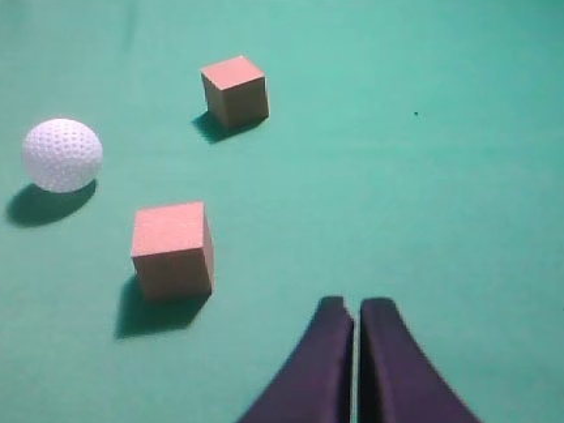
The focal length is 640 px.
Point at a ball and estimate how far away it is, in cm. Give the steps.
Location: (62, 149)
Edge pixels: (62, 119), (62, 192)
Apparent size = 192 - 119 = 73 px
True size ≈ 3.8 cm
Depth = focal length · true size / apparent size = 640 · 3.8 / 73 = 33.3 cm
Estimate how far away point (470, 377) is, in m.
0.256
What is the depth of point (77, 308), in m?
0.288
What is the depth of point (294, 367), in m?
0.089
